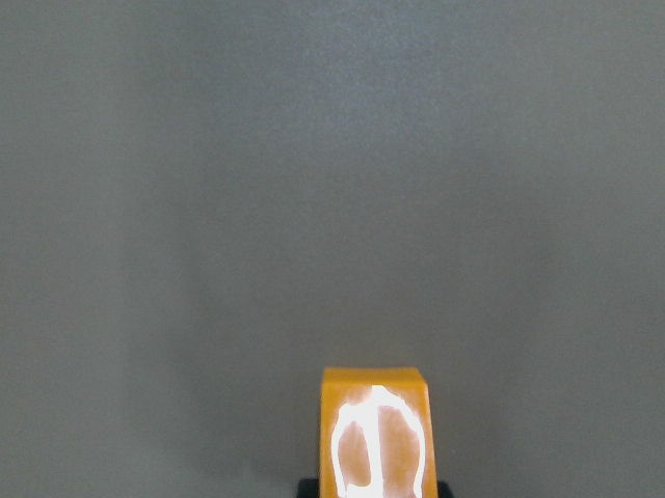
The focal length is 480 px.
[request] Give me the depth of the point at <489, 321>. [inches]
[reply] Roughly 6.3 inches.
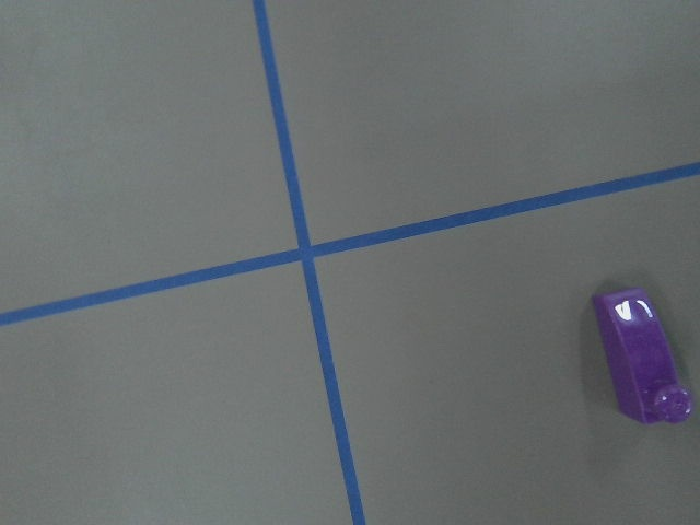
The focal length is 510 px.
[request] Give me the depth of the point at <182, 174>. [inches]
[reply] Roughly 16.7 inches.
